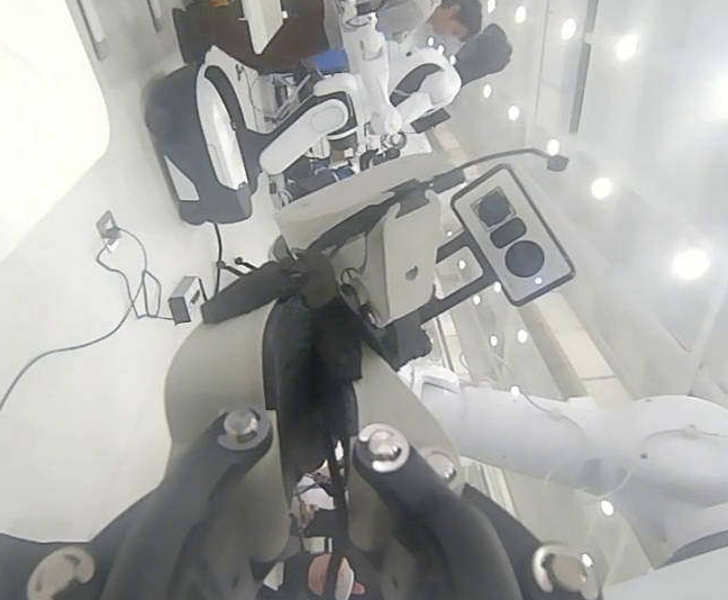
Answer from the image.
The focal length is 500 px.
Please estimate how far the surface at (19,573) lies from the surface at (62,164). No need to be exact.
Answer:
27 in
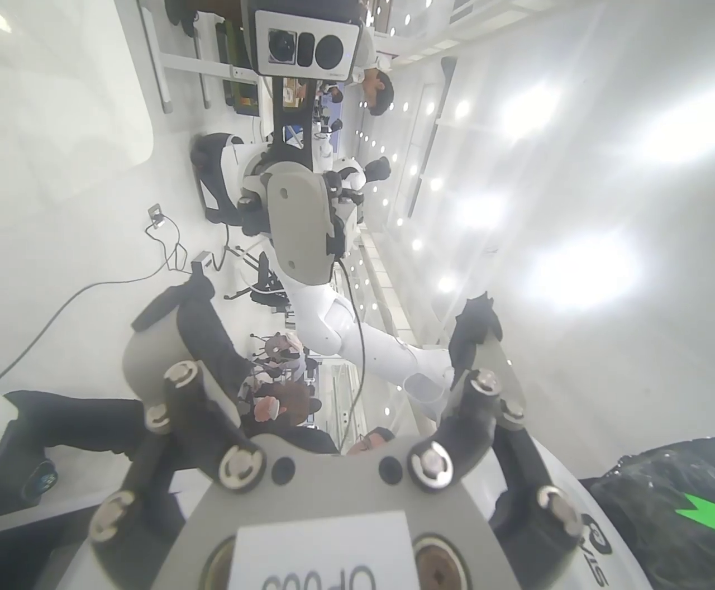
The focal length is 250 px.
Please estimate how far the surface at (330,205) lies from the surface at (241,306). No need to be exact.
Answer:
132 in
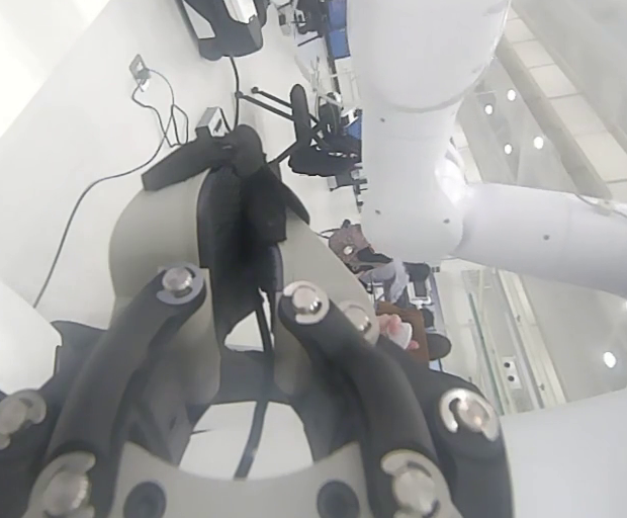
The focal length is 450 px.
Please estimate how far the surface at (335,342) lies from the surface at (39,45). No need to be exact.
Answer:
15 in
